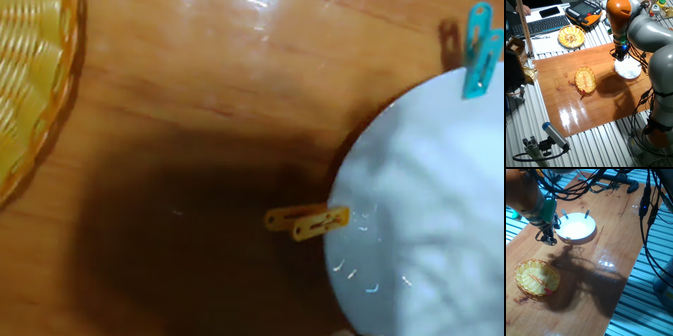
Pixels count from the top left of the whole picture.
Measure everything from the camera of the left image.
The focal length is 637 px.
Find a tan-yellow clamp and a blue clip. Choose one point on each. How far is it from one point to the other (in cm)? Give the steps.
Tan-yellow clamp: pixel (305, 220), depth: about 36.1 cm
Blue clip: pixel (477, 50), depth: about 34.5 cm
Gap across the image: about 12.9 cm
Depth gap = 36.1 - 34.5 = 1.6 cm
Straight-line distance = sqrt(gap across the image^2 + depth gap^2) = sqrt(12.9^2 + 1.6^2) = 13.0 cm
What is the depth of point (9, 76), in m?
0.383
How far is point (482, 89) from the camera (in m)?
0.374
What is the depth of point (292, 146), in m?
0.410
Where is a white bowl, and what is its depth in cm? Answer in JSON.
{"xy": [492, 233], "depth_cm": 42.6}
